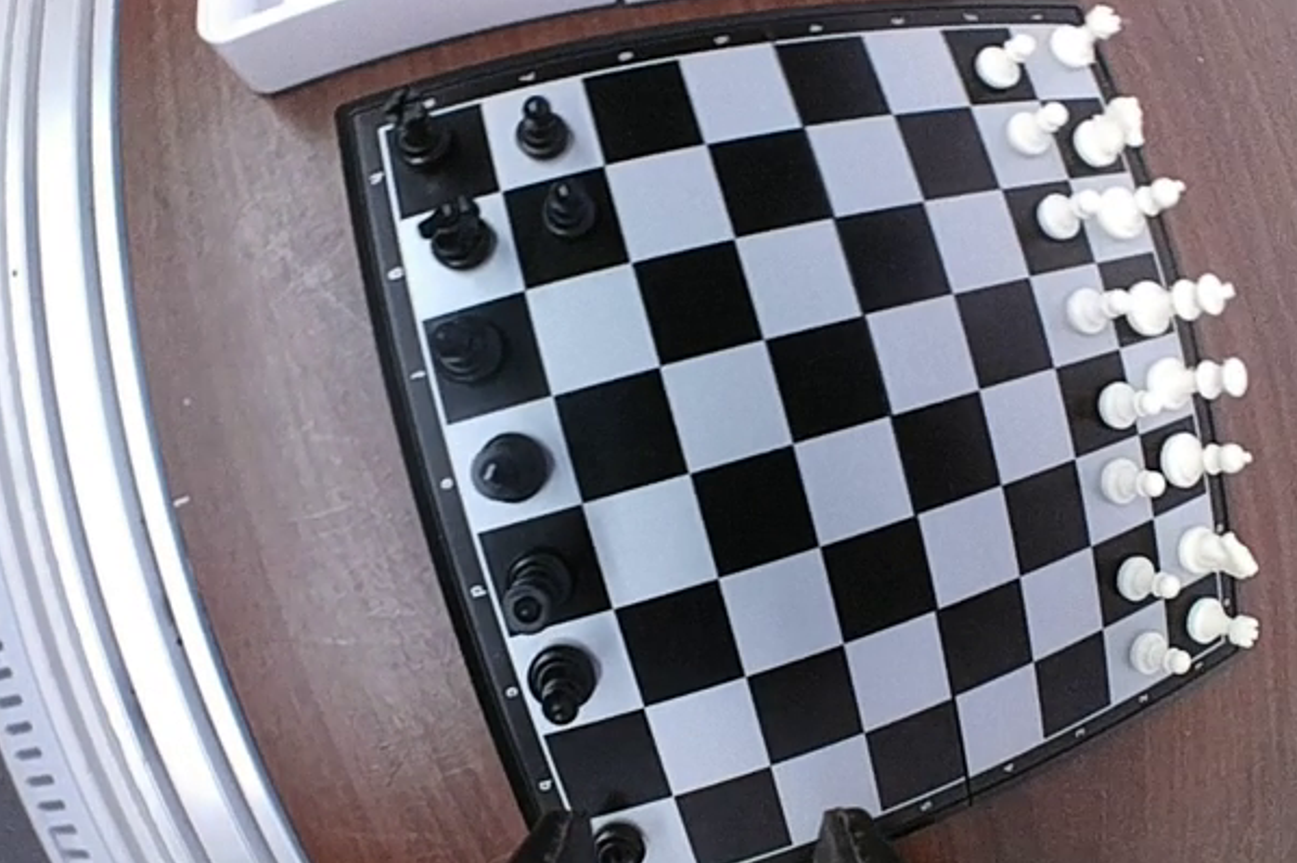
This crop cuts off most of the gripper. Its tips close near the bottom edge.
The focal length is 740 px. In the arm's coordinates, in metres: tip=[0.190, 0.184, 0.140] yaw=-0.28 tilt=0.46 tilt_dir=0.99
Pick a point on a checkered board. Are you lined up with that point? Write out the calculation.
Checkered board: at (805, 384)
Where the gripper would land: (645, 653)
Offset right in the picture ~ 0.048 m
Offset up in the picture ~ 0.077 m
Picture right, in the arm's axes = (cos(yaw), sin(yaw)) = (cos(-0.28), sin(-0.28)) = (0.961, -0.276)
Picture up, in the arm's axes = (-sin(yaw), cos(yaw)) = (0.276, 0.961)
Move = offset right * picture right + offset up * picture up = 0.048 * (0.961, -0.276) + 0.077 * (0.276, 0.961) = (0.067, 0.061) m
New position = tip + move = (0.190, 0.184) + (0.067, 0.061) = (0.257, 0.245) m
Distance to move = sqrt(0.067**2 + 0.061**2) = 0.091 m
Lined up (within 0.02 m)? 0.091 >= 0.02, so no
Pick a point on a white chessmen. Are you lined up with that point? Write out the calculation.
White chessmen: at (998, 63)
Where the gripper would land: (645, 653)
Offset right in the picture ~ 0.125 m
Offset up in the picture ~ 0.192 m
Picture right, in the arm's axes = (cos(yaw), sin(yaw)) = (cos(-0.28), sin(-0.28)) = (0.961, -0.276)
Picture up, in the arm's axes = (-sin(yaw), cos(yaw)) = (0.276, 0.961)
Move = offset right * picture right + offset up * picture up = 0.125 * (0.961, -0.276) + 0.192 * (0.276, 0.961) = (0.173, 0.150) m
New position = tip + move = (0.190, 0.184) + (0.173, 0.150) = (0.363, 0.334) m
Distance to move = sqrt(0.173**2 + 0.150**2) = 0.229 m
Lined up (within 0.02 m)? 0.229 >= 0.02, so no
